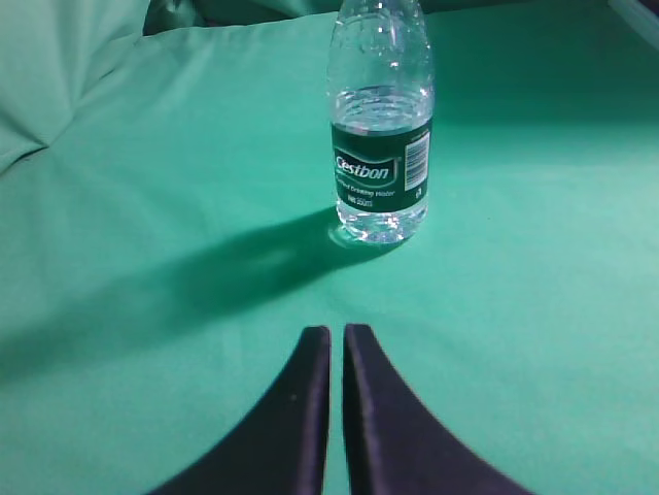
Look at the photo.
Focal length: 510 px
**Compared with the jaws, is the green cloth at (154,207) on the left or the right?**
left

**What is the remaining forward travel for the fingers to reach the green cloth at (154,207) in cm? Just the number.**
26.6

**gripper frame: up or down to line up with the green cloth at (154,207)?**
down

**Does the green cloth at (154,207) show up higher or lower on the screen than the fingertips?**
higher

